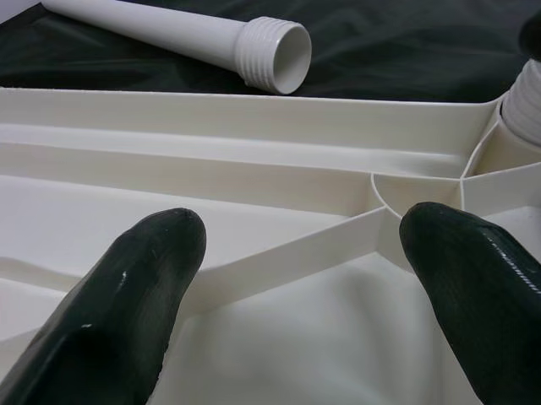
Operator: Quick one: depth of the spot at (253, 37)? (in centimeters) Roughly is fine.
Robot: 22
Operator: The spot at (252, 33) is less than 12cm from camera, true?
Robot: no
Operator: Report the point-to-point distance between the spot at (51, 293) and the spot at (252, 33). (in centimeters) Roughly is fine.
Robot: 19
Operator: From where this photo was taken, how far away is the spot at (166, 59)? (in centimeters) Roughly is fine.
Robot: 30
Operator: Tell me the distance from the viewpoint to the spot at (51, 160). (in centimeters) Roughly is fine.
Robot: 21
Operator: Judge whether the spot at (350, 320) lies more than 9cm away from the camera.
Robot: yes
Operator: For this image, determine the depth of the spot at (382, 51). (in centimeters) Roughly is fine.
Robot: 26
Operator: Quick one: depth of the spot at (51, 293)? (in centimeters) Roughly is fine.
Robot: 15
